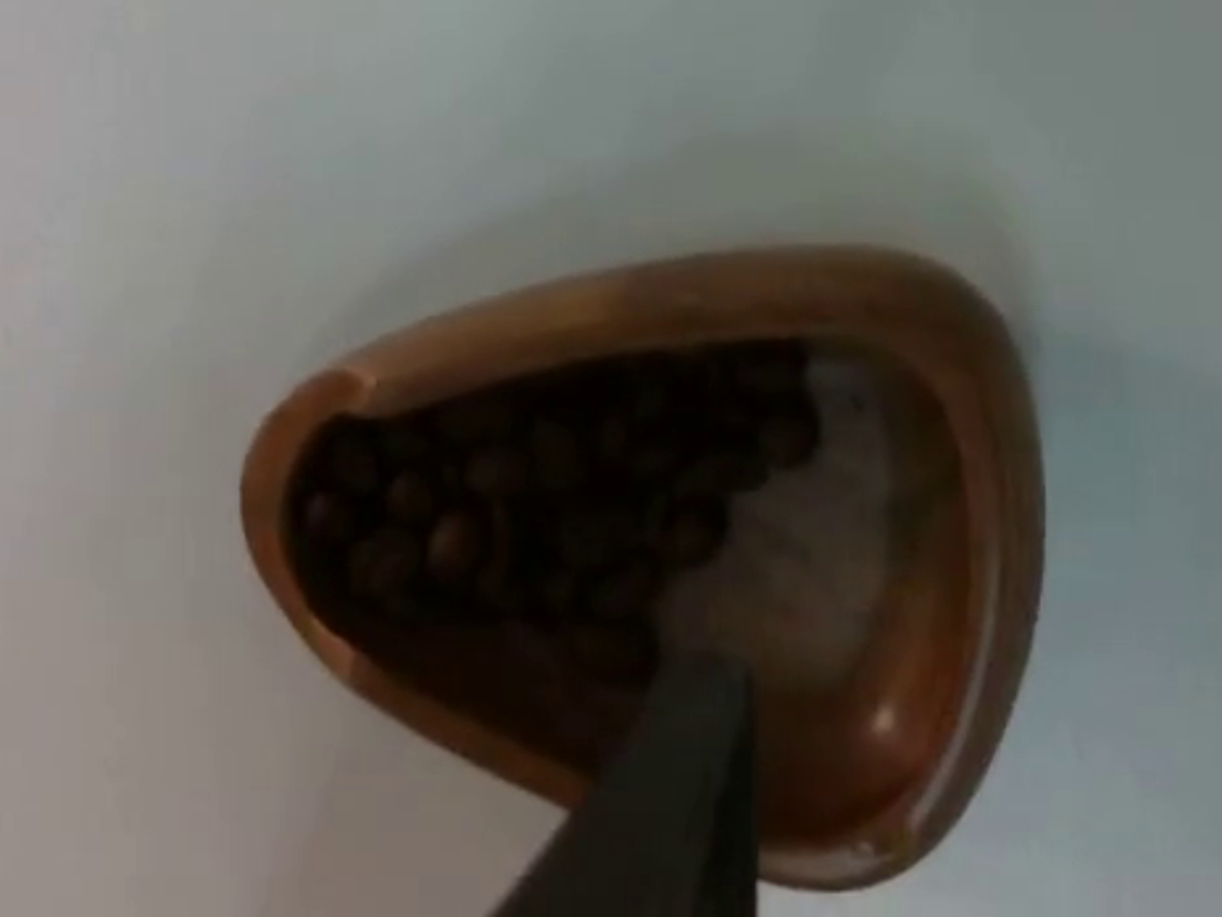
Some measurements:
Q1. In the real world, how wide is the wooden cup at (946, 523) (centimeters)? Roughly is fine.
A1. 9 cm

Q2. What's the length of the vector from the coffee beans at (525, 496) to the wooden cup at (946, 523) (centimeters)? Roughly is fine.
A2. It comes to 5 cm.

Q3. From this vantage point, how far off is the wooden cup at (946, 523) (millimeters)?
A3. I'd estimate 193 mm.

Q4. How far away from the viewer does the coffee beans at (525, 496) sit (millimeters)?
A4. It's about 193 mm away.

